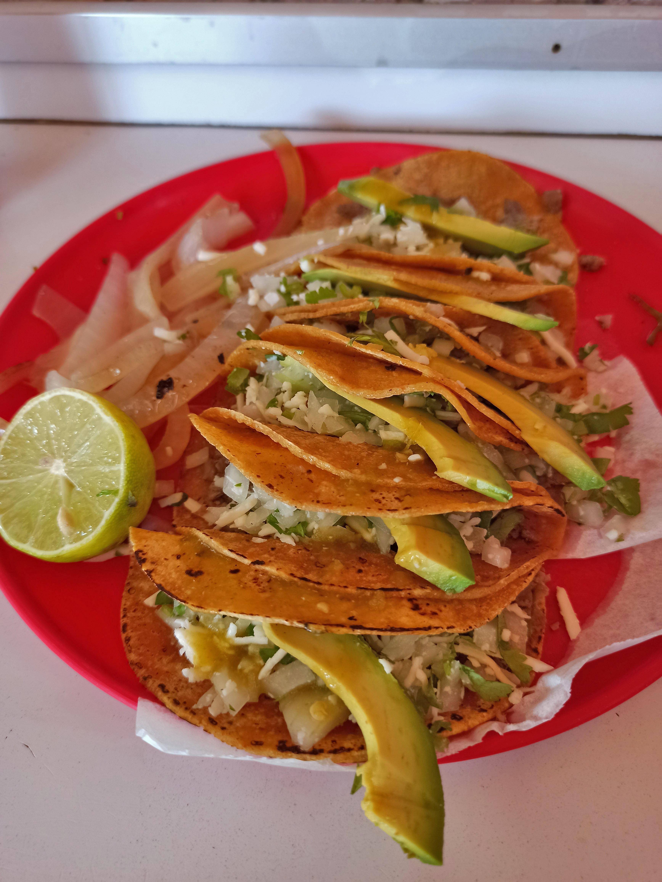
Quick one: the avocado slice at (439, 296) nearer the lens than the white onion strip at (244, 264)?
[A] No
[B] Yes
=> B
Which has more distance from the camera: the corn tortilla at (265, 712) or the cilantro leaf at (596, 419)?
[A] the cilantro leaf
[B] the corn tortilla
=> A
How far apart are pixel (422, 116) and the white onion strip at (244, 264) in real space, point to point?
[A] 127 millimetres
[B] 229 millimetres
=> A
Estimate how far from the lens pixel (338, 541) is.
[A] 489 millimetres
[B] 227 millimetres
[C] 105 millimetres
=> B
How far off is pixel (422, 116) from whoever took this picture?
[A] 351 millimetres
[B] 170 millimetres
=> A
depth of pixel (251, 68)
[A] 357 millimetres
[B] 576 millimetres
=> A
